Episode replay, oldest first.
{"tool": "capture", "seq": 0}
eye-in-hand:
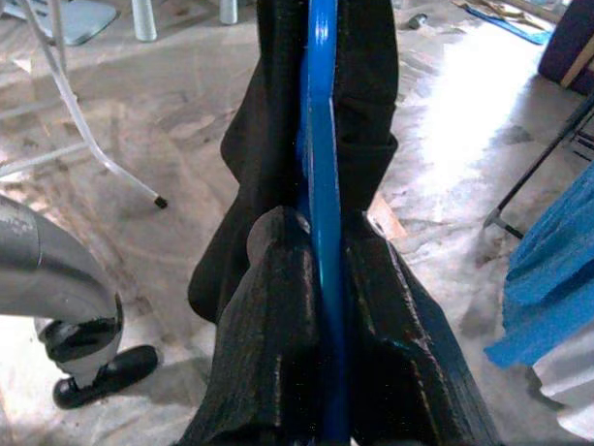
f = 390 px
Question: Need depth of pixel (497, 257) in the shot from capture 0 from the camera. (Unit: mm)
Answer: Approx. 1139 mm

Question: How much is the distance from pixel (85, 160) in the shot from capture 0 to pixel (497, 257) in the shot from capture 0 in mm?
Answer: Approx. 1244 mm

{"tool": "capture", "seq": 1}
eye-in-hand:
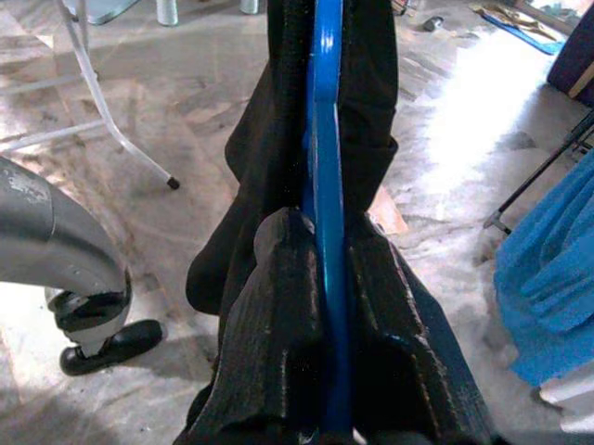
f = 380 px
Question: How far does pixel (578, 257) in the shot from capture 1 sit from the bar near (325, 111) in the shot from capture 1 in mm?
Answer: Approx. 790 mm

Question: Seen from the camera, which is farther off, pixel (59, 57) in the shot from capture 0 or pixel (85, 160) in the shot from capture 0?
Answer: Pixel (85, 160) in the shot from capture 0

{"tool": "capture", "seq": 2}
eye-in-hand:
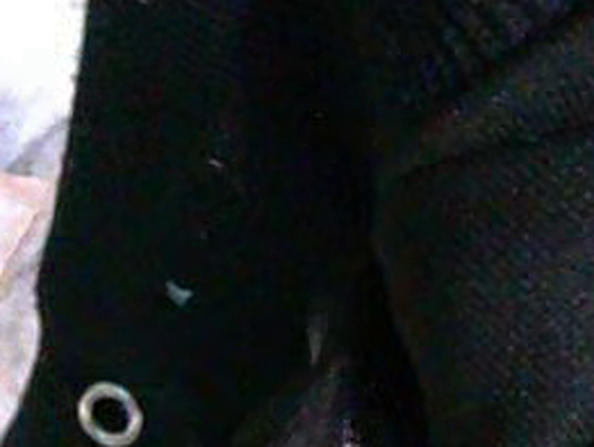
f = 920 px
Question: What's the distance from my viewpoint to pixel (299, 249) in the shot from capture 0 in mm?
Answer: Approx. 70 mm

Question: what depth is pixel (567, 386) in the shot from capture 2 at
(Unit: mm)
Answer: Approx. 59 mm

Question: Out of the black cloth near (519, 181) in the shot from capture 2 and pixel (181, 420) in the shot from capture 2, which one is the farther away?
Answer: Pixel (181, 420) in the shot from capture 2

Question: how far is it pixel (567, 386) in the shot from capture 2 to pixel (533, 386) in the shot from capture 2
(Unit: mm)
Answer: Approx. 2 mm

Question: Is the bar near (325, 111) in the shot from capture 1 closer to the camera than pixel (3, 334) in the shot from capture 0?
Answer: Yes

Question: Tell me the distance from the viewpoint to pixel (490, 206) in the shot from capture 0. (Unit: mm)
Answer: Approx. 1269 mm

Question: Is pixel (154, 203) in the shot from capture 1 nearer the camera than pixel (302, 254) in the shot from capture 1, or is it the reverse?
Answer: Pixel (302, 254) in the shot from capture 1

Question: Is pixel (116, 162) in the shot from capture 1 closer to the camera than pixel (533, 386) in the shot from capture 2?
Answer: No

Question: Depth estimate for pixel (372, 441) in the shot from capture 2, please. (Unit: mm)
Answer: Approx. 65 mm

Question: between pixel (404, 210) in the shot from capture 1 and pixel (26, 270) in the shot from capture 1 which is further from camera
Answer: Pixel (404, 210) in the shot from capture 1

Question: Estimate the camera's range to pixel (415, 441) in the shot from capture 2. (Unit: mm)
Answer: Approx. 66 mm

